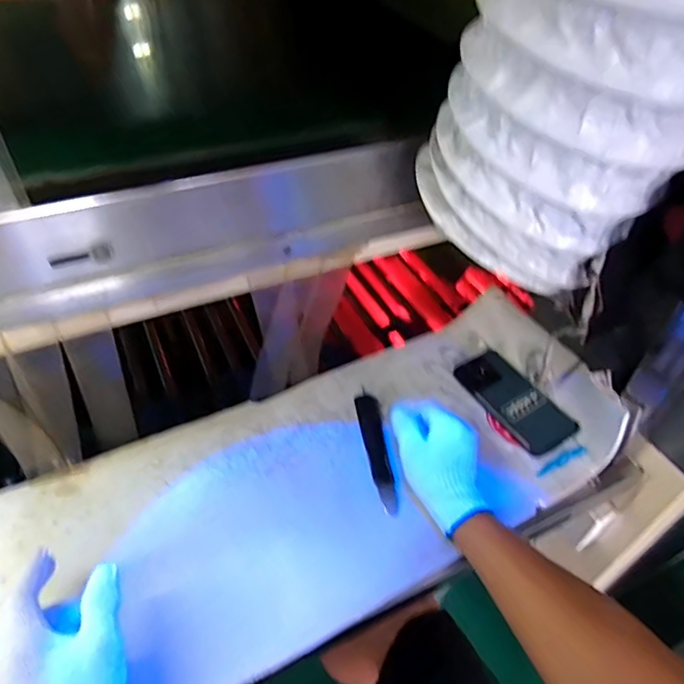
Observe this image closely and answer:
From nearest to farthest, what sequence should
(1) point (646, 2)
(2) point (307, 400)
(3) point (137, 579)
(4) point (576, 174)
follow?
(1) point (646, 2), (4) point (576, 174), (3) point (137, 579), (2) point (307, 400)

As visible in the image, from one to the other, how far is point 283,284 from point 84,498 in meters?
0.343

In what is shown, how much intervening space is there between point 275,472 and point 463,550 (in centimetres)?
23.6

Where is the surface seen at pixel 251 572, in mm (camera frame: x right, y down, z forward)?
(-98, 248, 563)

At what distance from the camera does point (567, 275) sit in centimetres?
50.5

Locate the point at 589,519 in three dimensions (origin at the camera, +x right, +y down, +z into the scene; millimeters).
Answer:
(346, 248, 729)

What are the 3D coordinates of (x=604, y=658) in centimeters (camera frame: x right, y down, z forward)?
(21.6, 26.1, 43.1)

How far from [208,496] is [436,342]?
40.5 cm

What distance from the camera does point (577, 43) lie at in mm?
340

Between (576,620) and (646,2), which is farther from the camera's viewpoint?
(576,620)

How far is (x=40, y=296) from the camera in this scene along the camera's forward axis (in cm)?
48.9

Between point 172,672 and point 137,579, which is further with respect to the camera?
point 137,579

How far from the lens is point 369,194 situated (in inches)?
22.80

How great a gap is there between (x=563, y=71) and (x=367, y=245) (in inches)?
11.76

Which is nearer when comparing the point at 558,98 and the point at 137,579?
the point at 558,98

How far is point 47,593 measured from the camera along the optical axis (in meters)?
0.522

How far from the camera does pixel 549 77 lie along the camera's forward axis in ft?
1.195

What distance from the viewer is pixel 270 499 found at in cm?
62.0

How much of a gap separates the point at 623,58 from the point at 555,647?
1.544 feet

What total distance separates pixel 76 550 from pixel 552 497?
0.544 m

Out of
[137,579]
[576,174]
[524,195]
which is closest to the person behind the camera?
[576,174]

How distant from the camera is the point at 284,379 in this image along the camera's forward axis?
71.6cm

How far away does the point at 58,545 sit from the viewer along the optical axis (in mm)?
566
